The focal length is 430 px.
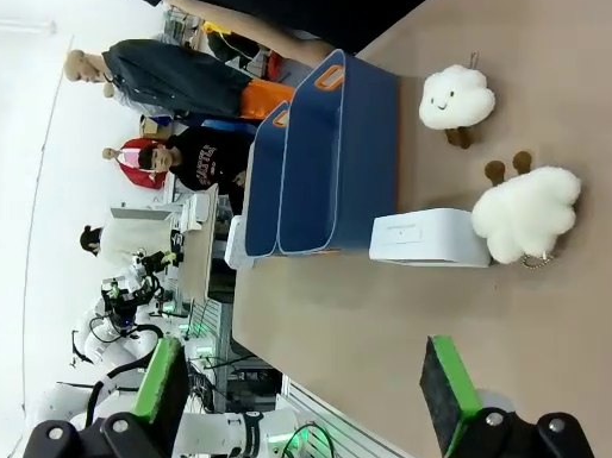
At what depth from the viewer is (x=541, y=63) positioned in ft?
1.16

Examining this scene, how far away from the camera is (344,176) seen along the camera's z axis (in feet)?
1.69

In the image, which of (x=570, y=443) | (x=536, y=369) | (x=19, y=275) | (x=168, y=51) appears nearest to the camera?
(x=570, y=443)

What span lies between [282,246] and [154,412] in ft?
1.89

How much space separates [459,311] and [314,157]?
1.258ft

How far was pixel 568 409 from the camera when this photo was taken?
0.28m

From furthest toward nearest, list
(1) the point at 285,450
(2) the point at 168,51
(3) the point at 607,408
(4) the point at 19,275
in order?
(4) the point at 19,275 → (2) the point at 168,51 → (1) the point at 285,450 → (3) the point at 607,408

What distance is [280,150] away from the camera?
87.8 centimetres

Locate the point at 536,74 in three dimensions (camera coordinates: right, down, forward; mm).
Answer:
(223, -149, 359)

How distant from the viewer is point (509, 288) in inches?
14.70

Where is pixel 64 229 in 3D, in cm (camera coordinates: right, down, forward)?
(-304.4, 0.1, 488.6)

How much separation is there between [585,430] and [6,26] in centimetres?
675.7

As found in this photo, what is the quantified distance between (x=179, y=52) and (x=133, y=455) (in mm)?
2244

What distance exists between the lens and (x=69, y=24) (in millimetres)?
4785

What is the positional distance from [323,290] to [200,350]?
1751 millimetres

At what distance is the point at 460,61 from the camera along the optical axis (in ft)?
1.53

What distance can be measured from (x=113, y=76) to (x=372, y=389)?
209.7 centimetres

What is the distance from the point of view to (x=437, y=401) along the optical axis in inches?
4.68

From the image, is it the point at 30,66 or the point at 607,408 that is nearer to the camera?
the point at 607,408

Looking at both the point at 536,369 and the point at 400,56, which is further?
the point at 400,56

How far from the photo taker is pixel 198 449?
97.1cm

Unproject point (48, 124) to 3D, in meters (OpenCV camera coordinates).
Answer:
(-3.351, -1.368, 4.828)
